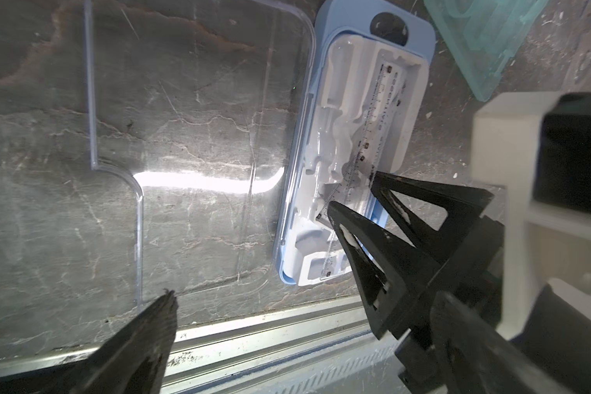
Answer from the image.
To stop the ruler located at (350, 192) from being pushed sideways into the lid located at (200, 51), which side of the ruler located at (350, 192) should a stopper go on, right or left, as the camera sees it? Left
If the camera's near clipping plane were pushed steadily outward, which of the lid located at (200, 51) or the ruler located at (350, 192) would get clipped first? The lid
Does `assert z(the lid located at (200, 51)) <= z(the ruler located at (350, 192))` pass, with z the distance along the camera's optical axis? Yes
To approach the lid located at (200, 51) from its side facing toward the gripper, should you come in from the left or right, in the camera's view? Right
